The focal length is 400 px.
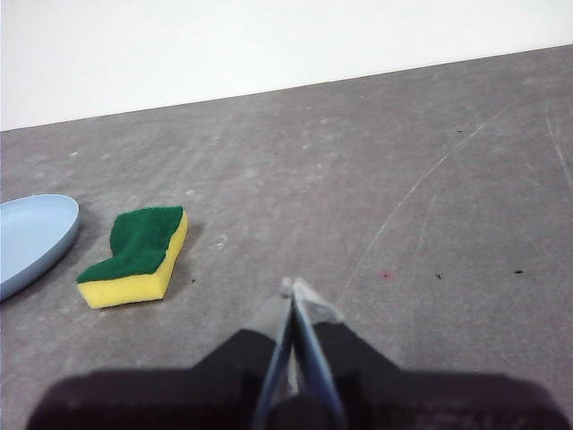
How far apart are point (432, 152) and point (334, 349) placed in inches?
15.76

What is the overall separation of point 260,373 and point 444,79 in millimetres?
661

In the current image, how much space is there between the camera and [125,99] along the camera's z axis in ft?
2.734

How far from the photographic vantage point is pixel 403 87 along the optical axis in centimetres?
64.5

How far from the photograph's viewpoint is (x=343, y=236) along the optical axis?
35.3 cm

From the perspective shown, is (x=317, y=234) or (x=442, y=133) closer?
(x=317, y=234)

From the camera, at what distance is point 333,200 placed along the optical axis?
1.333 feet

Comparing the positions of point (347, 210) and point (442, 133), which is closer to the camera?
point (347, 210)

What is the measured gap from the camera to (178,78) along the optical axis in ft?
2.597

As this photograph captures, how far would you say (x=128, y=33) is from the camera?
756 mm

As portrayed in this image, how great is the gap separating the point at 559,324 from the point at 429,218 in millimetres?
132

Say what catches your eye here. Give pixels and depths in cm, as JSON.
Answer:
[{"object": "sponge", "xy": [137, 254], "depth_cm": 33.2}]

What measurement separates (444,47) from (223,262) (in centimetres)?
56.9

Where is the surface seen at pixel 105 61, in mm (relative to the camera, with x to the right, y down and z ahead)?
(-367, -298, 792)

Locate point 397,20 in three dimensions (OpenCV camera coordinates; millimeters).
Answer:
(175, -325, 680)

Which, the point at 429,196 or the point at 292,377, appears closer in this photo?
the point at 292,377

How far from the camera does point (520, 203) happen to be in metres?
0.343

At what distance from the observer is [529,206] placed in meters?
0.339
